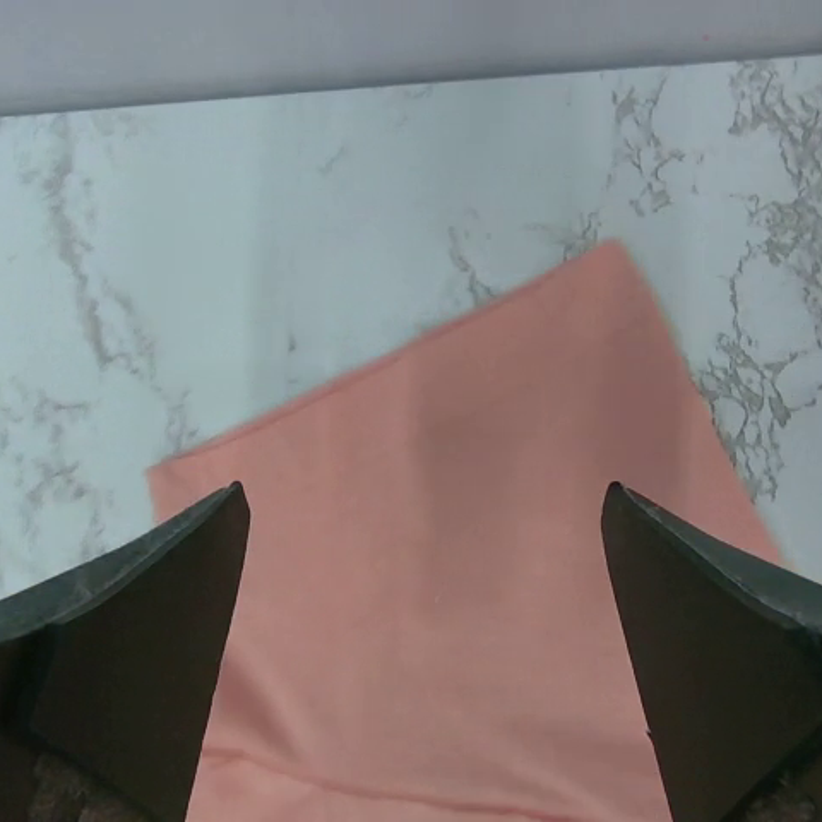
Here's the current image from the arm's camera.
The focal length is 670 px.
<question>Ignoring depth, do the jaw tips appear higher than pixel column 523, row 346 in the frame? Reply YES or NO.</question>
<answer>NO</answer>
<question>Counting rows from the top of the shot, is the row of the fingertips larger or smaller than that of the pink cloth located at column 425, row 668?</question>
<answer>smaller</answer>
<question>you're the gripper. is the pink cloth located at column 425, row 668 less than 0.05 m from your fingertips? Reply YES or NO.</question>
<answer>NO</answer>
